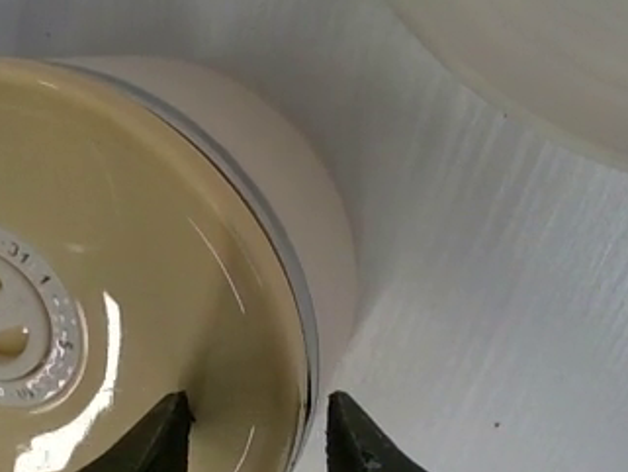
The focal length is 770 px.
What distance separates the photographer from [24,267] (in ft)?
0.48

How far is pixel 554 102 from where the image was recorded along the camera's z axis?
16.6 cm

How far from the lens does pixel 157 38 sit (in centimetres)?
20.1

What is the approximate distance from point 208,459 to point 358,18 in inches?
4.29

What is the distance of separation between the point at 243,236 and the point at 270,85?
76 millimetres

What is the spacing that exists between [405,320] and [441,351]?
13 millimetres

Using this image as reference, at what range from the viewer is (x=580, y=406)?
20.1cm

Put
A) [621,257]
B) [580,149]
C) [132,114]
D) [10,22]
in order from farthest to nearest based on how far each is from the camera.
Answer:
[10,22] → [621,257] → [580,149] → [132,114]

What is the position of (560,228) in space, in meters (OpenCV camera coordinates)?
(0.060, -0.002, 0.191)

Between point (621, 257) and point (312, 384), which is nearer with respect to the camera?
point (312, 384)

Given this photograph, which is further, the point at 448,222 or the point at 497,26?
the point at 448,222

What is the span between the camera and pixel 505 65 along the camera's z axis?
0.17 meters

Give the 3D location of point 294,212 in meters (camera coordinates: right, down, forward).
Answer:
(-0.004, -0.005, 0.163)

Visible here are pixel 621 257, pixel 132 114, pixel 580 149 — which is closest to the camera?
pixel 132 114

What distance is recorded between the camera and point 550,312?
0.645 ft

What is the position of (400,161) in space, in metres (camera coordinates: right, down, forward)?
(0.021, -0.018, 0.196)

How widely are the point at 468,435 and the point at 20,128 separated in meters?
0.14

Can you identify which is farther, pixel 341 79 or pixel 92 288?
pixel 341 79

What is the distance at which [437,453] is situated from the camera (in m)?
0.21

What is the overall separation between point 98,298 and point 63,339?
1.3 cm

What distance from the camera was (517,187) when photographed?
0.19 m

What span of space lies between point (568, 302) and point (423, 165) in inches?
1.97

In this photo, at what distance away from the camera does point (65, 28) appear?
0.21 metres
